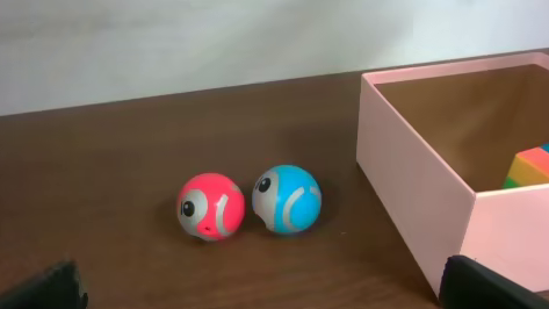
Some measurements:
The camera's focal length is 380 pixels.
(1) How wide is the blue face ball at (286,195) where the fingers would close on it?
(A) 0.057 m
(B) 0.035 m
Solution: (A) 0.057 m
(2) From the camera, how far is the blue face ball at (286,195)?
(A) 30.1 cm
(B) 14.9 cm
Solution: (A) 30.1 cm
